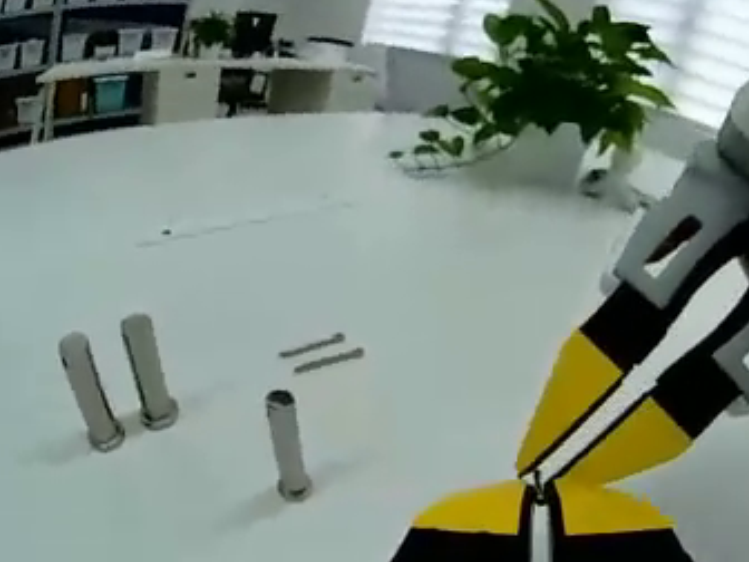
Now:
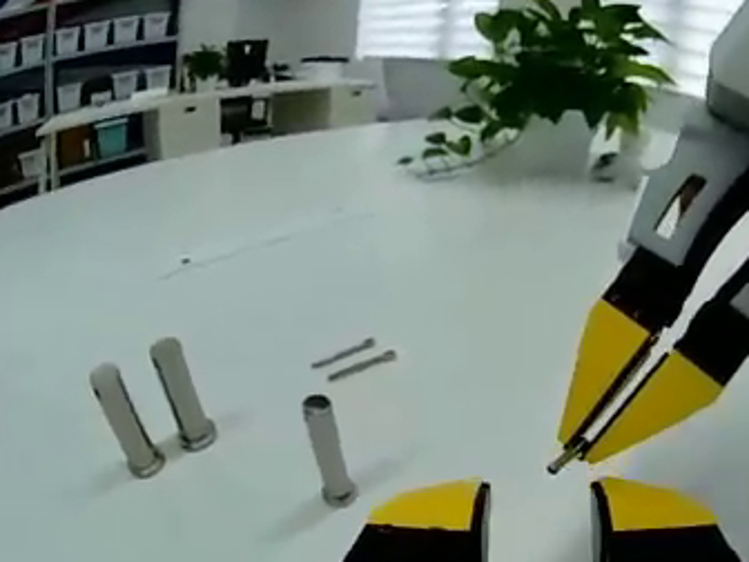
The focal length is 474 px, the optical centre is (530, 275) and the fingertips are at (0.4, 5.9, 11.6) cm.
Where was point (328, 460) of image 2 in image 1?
[287, 454]
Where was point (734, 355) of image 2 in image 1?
[708, 409]
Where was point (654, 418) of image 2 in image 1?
[620, 463]
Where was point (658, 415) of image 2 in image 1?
[624, 461]
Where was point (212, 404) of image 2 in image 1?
[177, 384]
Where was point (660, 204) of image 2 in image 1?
[652, 241]
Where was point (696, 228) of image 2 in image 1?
[685, 272]
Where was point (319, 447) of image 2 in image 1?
[279, 440]
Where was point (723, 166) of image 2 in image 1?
[722, 212]
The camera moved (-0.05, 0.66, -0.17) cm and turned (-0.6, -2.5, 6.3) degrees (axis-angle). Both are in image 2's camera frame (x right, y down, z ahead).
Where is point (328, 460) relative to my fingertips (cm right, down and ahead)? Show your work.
Same point in image 1: (287, 454)
Lens distortion: too large to triangulate
Depth by eye ≈ 19.0 cm
Right of the camera ≈ -9.2 cm
Down from the camera ≈ 8.4 cm
From the fingertips = (right, down, depth) - fingertips = (-9.2, 8.4, 19.0) - (0.4, 5.9, 11.6) = (-9.6, 2.5, 7.4) cm
Between the fingers? no
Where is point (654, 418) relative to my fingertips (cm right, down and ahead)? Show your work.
Same point in image 1: (620, 463)
Lens distortion: too large to triangulate
Depth by eye ≈ 13.6 cm
Right of the camera ≈ 3.7 cm
Down from the camera ≈ 4.3 cm
From the fingertips = (right, down, depth) - fingertips = (3.7, 4.3, 13.6) - (0.4, 5.9, 11.6) = (3.3, -1.6, 2.0) cm
Between the fingers? no
